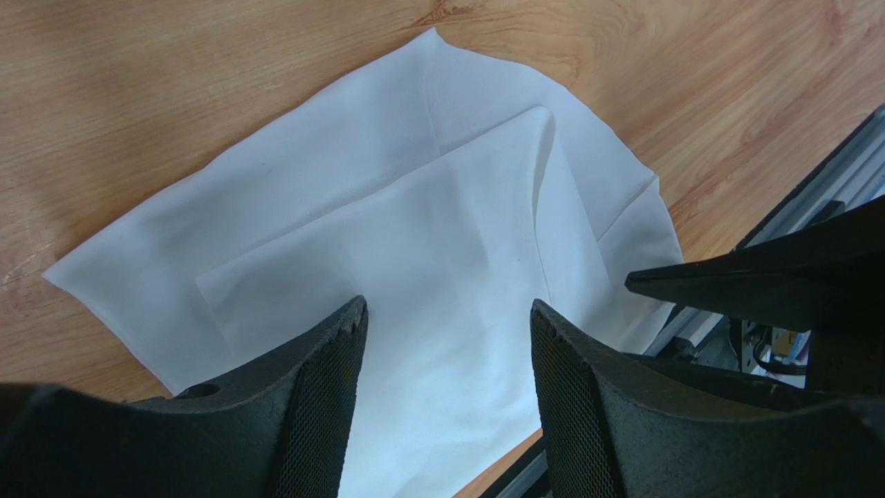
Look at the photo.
In this image, is the white underwear at <447, 229> less than 0.06 m from the tips of the fingers? yes
